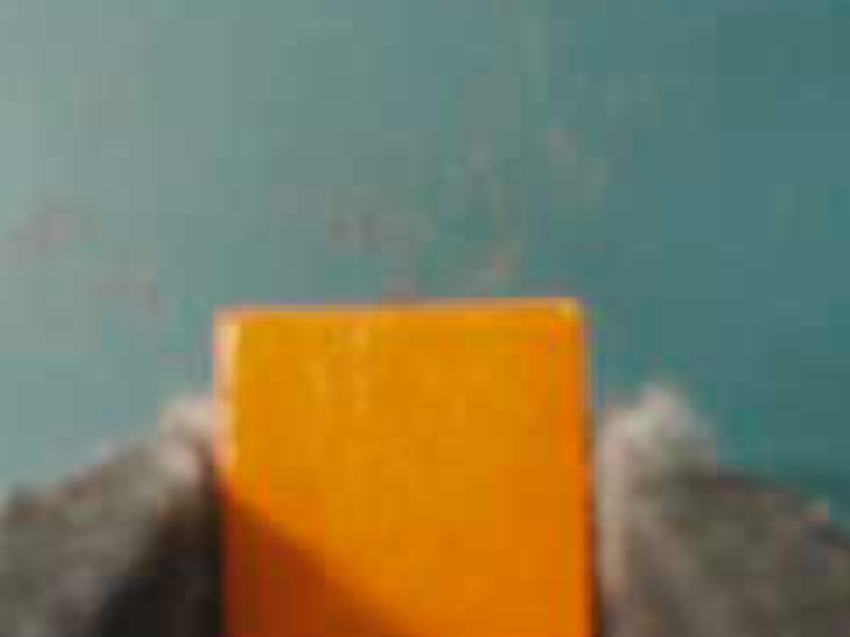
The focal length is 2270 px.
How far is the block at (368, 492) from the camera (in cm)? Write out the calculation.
Real size ≈ 2.4 cm
Endpoints: (222, 494), (593, 489)
Size in pixels = √((593 − 222)² + (494 − 489)²) = 371 px
Depth = focal length × real size ÷ size in pixels = 2270 × 2.4 ÷ 371 = 14.7 cm
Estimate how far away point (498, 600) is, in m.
0.144
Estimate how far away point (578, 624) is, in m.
0.144
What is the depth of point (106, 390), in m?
0.211
